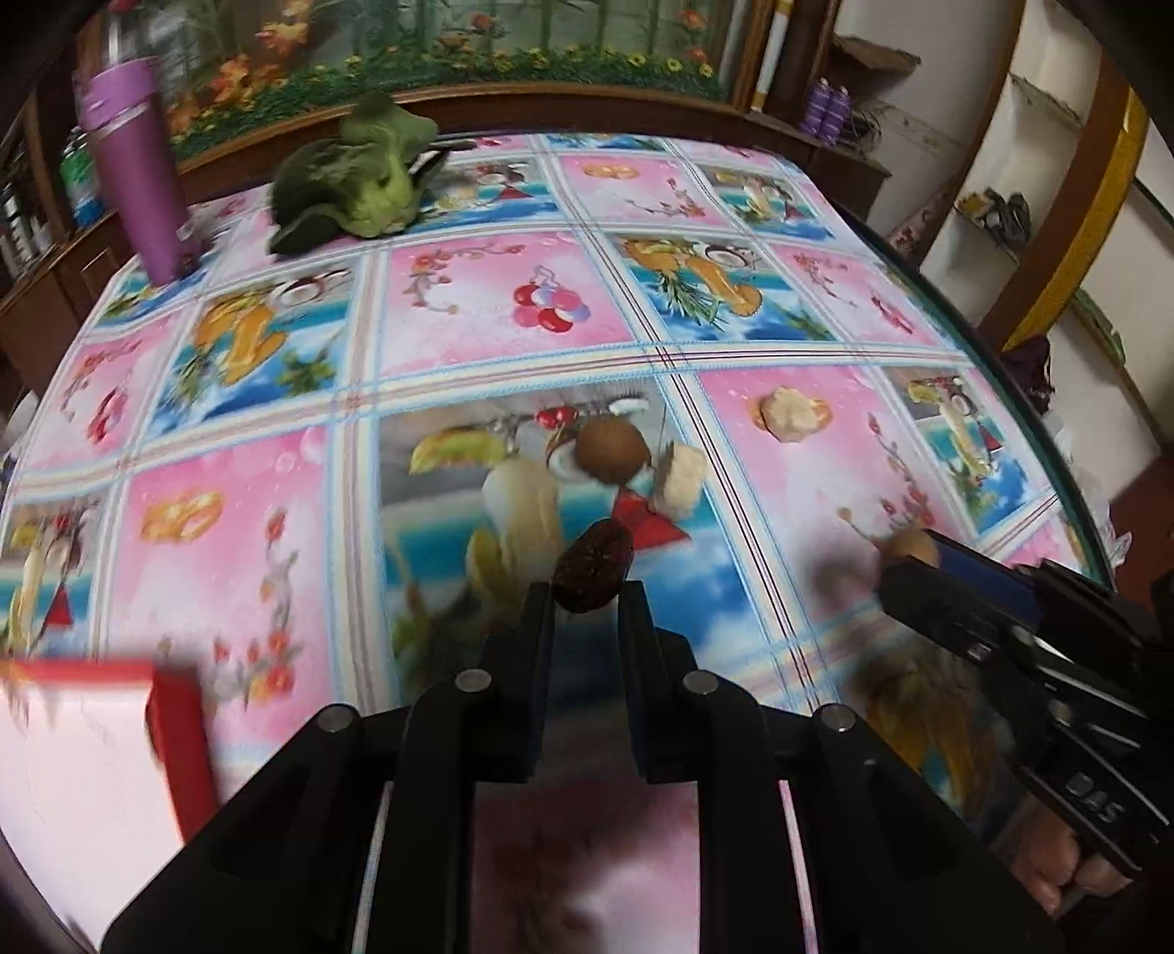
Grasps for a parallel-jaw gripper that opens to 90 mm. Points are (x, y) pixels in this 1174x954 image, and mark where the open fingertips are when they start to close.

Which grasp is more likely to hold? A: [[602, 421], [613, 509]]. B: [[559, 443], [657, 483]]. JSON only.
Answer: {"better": "A", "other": "blocked"}

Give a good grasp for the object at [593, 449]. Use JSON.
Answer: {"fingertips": [[598, 536], [619, 403]]}

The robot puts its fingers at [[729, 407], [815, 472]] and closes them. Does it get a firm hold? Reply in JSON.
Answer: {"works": false, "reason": "slips"}

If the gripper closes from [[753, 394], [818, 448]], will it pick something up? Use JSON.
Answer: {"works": true}

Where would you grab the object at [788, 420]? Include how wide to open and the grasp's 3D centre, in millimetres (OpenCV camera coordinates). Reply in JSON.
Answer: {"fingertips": [[743, 392], [825, 454]], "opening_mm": 49, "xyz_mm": [95, -29, 195]}

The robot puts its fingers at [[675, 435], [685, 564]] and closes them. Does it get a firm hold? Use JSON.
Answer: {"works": true}

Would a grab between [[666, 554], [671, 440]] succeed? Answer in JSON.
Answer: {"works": true}

